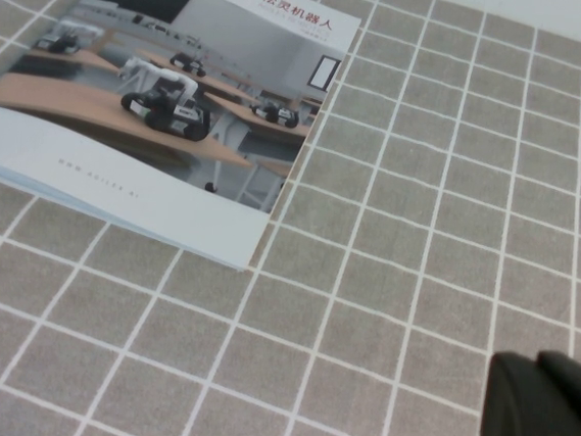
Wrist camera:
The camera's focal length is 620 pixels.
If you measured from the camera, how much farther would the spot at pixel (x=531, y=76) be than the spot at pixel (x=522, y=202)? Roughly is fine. 10cm
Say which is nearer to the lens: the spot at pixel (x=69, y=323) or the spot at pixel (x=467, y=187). the spot at pixel (x=69, y=323)
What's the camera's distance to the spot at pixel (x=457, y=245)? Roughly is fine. 42cm
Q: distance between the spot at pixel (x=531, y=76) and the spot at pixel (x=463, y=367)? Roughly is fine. 30cm
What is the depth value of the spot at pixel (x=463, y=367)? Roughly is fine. 36cm
